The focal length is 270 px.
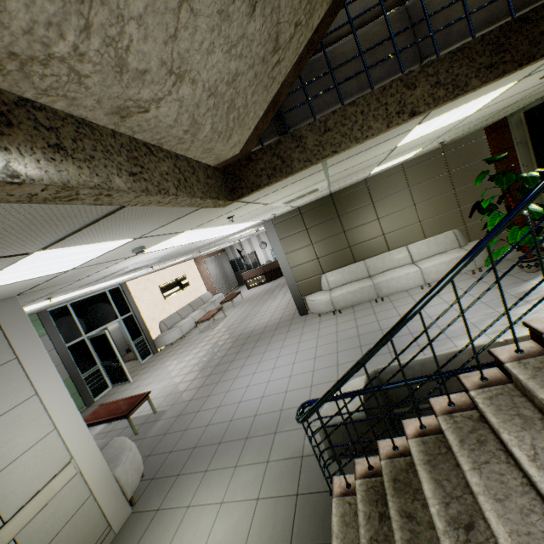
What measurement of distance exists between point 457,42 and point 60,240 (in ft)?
10.7

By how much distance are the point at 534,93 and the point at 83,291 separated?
31.8ft

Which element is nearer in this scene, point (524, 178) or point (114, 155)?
point (114, 155)

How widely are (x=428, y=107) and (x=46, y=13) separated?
7.14 feet

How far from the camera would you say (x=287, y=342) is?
7.34m

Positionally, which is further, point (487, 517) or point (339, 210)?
point (339, 210)

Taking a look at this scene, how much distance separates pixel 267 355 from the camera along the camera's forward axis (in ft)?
23.0

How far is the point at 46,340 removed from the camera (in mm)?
8086

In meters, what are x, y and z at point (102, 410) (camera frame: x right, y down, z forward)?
(-3.93, 3.22, 6.30)

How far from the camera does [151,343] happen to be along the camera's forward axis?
11.6 meters

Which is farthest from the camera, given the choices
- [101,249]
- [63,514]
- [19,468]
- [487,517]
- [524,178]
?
[524,178]

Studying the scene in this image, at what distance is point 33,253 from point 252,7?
2032mm

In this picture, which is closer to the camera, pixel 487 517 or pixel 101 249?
pixel 487 517

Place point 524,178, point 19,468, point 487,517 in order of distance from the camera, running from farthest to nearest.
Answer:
point 524,178 > point 19,468 > point 487,517

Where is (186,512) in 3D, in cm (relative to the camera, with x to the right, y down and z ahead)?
(-107, 302, 342)

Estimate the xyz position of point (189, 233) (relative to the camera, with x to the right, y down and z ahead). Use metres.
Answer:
(-1.24, -0.58, 4.05)

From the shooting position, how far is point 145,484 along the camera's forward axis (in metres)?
4.20

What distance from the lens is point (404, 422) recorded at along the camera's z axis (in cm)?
258

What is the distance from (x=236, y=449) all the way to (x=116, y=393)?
6432 mm

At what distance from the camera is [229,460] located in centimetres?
399

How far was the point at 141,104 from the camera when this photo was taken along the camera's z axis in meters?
1.14

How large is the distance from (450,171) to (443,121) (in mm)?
4795

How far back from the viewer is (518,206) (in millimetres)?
1927
